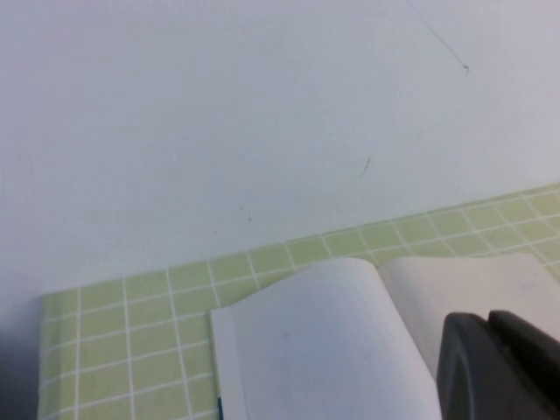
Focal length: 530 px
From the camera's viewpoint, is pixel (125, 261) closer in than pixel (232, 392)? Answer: no
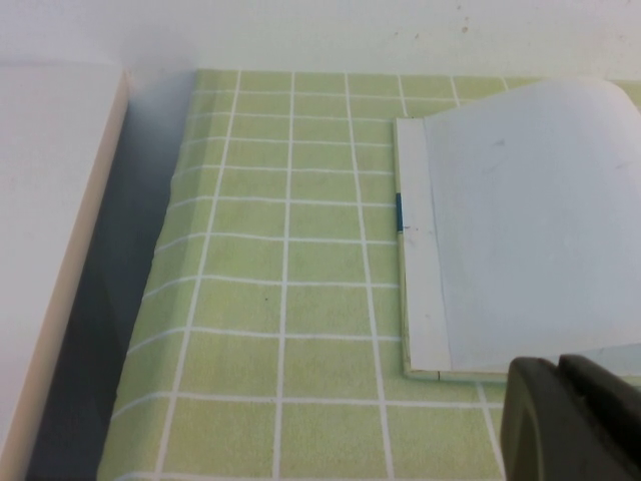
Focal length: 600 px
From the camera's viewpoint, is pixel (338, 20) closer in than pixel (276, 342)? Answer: no
